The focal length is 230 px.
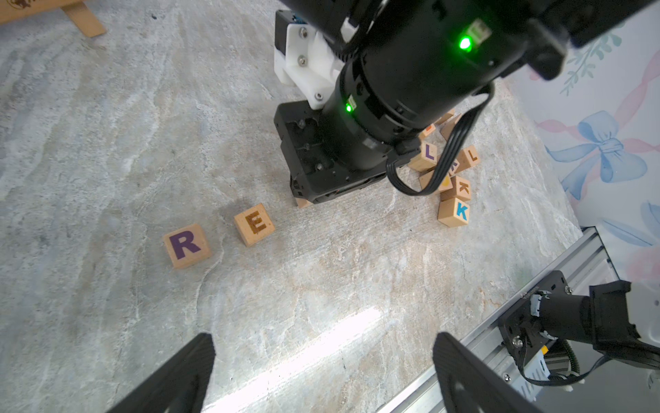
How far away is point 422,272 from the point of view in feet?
1.070

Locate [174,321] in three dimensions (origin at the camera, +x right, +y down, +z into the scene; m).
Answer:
(-0.138, 0.095, 0.211)

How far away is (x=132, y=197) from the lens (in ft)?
0.720

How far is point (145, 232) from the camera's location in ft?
0.713

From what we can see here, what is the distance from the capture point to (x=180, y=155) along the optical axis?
242mm

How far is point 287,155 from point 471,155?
0.340 m

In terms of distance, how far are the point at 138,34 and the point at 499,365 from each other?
61.4cm

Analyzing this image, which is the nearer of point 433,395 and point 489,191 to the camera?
point 433,395

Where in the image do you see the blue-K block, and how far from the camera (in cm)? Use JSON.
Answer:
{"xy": [453, 213], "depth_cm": 33.4}

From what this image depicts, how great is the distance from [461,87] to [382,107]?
0.118ft

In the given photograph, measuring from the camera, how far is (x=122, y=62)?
240 millimetres

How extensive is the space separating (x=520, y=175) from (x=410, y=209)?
304 mm

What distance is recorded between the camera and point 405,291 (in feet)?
1.016

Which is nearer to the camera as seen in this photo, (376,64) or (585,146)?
(376,64)

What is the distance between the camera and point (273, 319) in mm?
243

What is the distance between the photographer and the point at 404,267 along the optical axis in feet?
1.040

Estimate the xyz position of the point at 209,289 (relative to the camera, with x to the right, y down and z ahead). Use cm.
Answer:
(-11.3, 7.3, 22.7)

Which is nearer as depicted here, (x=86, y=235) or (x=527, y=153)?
(x=86, y=235)
